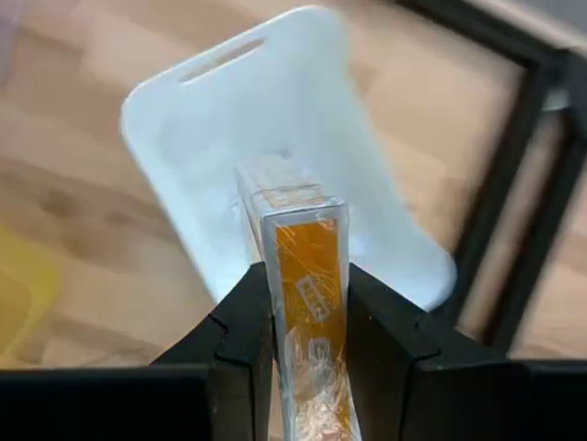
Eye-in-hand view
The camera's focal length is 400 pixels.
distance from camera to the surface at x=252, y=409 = 6.1 cm
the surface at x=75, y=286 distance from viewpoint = 29.4 cm
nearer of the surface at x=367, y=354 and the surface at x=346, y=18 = The surface at x=367, y=354
